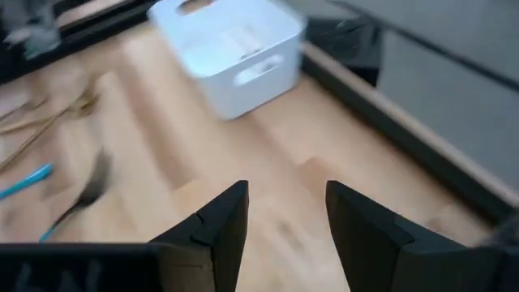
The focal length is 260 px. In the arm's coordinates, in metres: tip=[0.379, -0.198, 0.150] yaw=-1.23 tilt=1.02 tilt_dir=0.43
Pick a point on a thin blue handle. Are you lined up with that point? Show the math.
Thin blue handle: at (44, 171)
Where the gripper would land, going straight down: (299, 272)
Offset right in the picture ≈ -0.305 m
Offset up in the picture ≈ 0.119 m
Picture right, in the arm's axes = (cos(yaw), sin(yaw)) = (cos(-1.23), sin(-1.23)) = (0.334, -0.942)
Picture up, in the arm's axes = (-sin(yaw), cos(yaw)) = (0.942, 0.334)
Move = offset right * picture right + offset up * picture up = -0.305 * (0.334, -0.942) + 0.119 * (0.942, 0.334) = (0.010, 0.327) m
New position = tip + move = (0.379, -0.198) + (0.010, 0.327) = (0.389, 0.129) m
Length of the move = sqrt(0.010^2 + 0.327^2) = 0.327 m
Lined up (within 0.02 m)? 0.327 >= 0.02, so no
